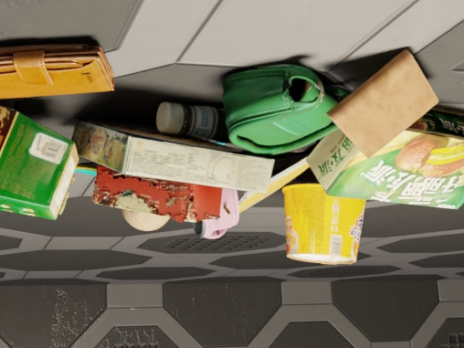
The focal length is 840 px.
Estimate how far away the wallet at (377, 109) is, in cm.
86.9
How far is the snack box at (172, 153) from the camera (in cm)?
97.3
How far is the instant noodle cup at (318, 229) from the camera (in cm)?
132.7
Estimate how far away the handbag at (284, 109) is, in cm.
88.7
